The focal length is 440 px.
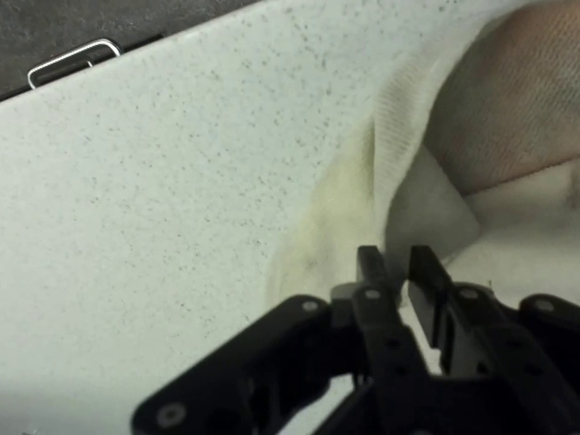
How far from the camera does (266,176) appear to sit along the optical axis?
0.238 m

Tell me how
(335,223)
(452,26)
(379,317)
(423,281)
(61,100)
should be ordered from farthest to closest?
(61,100)
(335,223)
(452,26)
(423,281)
(379,317)

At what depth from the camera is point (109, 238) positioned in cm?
30.9

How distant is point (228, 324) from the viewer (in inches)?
12.72

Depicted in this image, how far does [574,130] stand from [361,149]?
0.086 m

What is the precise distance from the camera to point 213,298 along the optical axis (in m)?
0.311

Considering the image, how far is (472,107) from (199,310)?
0.231 meters

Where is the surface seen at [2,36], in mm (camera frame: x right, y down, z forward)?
(-916, -578, 1460)

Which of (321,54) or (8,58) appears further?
(8,58)

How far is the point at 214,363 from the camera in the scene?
99 mm

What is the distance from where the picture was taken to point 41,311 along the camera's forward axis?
0.394 m

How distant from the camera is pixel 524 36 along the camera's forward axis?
6.35 inches

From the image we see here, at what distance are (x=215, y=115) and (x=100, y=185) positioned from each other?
10.3 cm

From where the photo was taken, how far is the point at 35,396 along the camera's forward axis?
50.6 cm

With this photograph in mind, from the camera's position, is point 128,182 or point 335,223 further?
point 128,182

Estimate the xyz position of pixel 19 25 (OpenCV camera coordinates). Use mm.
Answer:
(-834, -595, 1412)

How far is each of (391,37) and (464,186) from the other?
2.86 inches
